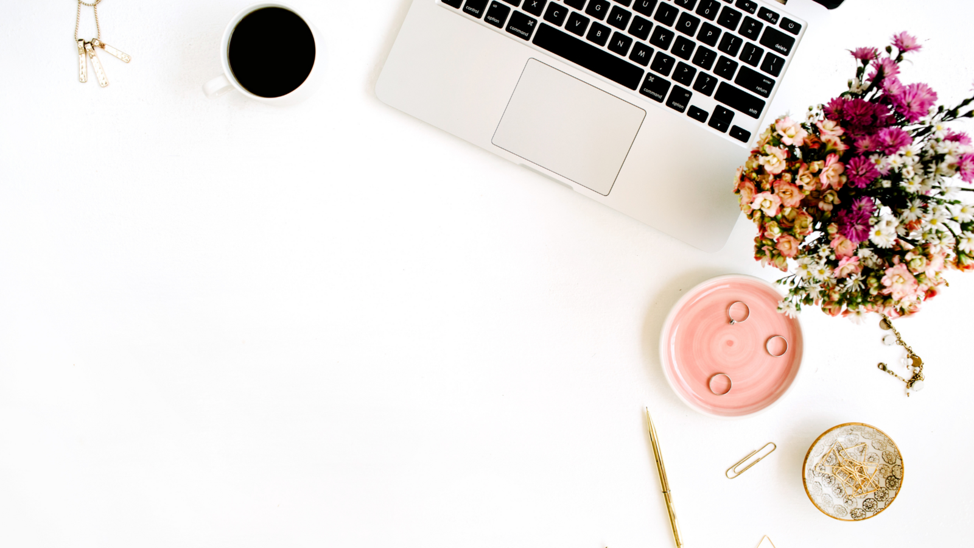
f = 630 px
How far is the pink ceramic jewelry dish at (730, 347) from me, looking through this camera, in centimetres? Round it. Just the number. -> 53
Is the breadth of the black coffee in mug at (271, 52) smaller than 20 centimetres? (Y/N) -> Y.
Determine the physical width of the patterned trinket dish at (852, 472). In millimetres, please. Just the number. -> 85
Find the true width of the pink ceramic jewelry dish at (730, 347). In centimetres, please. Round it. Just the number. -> 12
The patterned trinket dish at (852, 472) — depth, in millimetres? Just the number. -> 532
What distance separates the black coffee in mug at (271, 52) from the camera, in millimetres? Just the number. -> 492
